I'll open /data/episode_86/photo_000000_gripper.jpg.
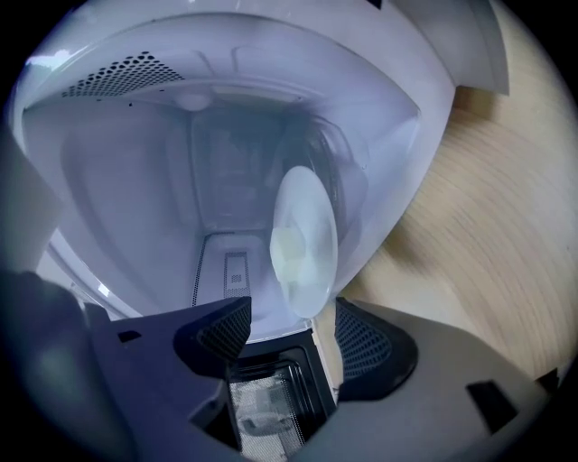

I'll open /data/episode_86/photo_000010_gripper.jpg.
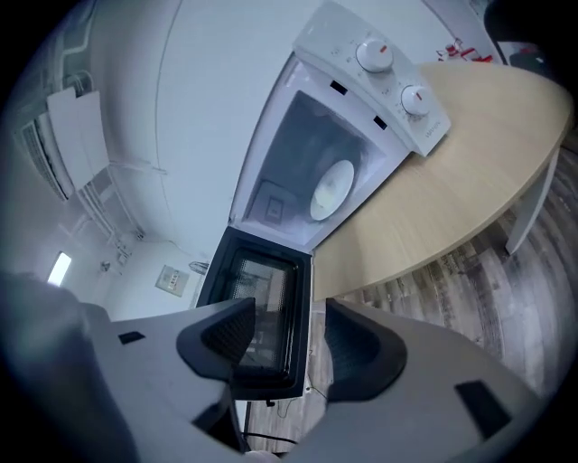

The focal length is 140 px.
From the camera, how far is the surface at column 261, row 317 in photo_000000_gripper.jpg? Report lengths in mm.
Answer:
199
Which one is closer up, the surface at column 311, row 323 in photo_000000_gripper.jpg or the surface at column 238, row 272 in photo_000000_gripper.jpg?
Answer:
surface at column 311, row 323 in photo_000000_gripper.jpg
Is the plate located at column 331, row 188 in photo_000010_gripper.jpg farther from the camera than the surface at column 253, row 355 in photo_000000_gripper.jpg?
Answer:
Yes.
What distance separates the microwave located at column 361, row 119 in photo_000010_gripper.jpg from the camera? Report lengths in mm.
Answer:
151
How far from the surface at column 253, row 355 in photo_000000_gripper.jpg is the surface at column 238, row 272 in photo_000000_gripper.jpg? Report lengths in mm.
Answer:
170
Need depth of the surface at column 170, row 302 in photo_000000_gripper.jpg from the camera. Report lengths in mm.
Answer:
159
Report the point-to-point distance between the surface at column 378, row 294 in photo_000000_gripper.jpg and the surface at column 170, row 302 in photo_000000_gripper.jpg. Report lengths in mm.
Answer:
284
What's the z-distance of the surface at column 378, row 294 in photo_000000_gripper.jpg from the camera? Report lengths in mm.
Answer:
110
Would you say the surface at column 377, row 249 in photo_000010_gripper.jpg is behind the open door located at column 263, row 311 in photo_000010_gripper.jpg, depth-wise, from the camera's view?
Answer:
No.
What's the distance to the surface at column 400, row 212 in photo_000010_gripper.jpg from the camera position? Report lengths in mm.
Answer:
184
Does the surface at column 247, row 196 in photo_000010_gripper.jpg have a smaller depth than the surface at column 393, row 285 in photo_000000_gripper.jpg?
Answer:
No.
